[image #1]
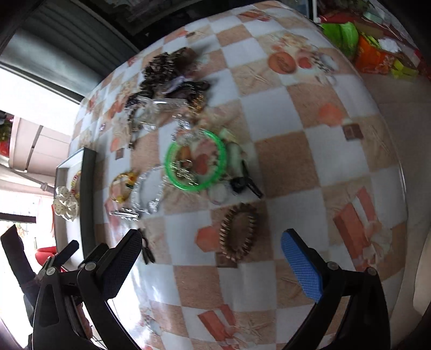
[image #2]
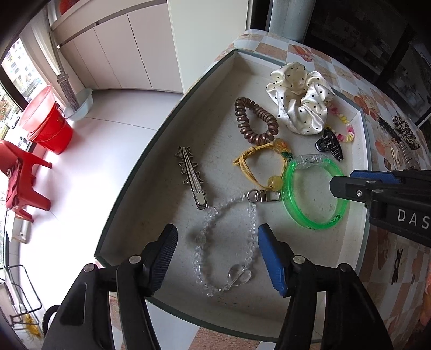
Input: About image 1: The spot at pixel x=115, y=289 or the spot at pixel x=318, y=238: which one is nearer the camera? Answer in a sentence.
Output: Measured from the camera, the closer of the spot at pixel x=115, y=289 and the spot at pixel x=318, y=238 is the spot at pixel x=115, y=289.
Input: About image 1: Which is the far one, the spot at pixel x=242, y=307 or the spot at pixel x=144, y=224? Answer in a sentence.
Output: Checking the spot at pixel x=242, y=307 against the spot at pixel x=144, y=224, the farther from the camera turns out to be the spot at pixel x=144, y=224.
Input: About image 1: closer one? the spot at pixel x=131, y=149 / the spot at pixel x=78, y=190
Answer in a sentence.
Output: Between the spot at pixel x=131, y=149 and the spot at pixel x=78, y=190, the one that comes first in depth is the spot at pixel x=131, y=149.
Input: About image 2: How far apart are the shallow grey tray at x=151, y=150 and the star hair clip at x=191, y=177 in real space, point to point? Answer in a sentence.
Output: Taking depth into account, the shallow grey tray at x=151, y=150 and the star hair clip at x=191, y=177 are 4.1 centimeters apart.
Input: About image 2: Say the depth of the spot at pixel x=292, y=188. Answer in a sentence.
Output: From the lens, the spot at pixel x=292, y=188 is about 14.7 centimeters away.
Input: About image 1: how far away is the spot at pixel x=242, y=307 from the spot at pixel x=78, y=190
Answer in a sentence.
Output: distance from the spot at pixel x=78, y=190 to the spot at pixel x=242, y=307 is roughly 41.5 centimeters
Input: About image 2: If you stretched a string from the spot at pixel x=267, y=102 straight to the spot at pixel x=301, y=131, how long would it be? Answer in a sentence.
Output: As the crow flies, the spot at pixel x=267, y=102 to the spot at pixel x=301, y=131 is 5.8 centimeters.
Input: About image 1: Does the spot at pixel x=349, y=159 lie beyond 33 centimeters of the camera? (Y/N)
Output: N
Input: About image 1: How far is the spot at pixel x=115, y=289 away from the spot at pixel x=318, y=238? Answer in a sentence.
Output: The estimated distance from the spot at pixel x=318, y=238 to the spot at pixel x=115, y=289 is 17.8 centimeters.
